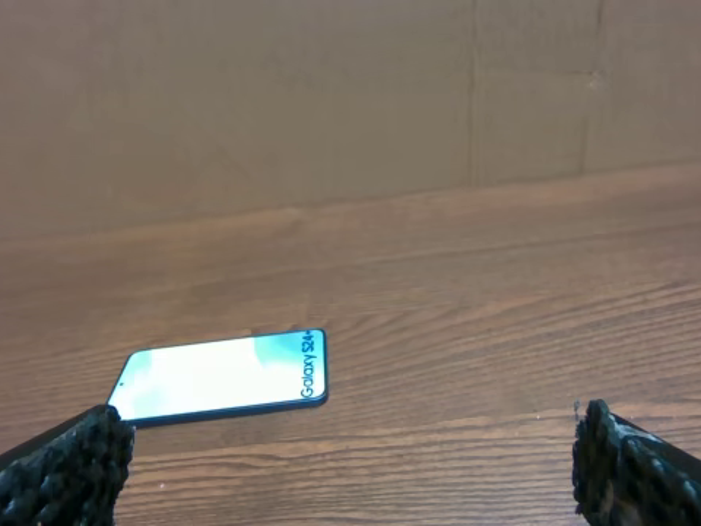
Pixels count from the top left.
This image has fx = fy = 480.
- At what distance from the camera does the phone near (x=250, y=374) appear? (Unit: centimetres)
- approximately 34.4 centimetres
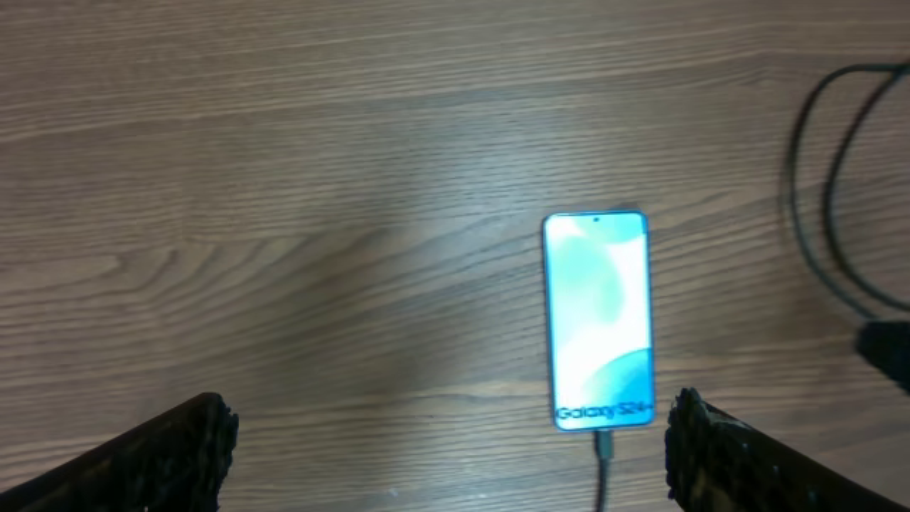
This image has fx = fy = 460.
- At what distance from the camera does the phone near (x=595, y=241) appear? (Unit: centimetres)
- approximately 33.3 centimetres
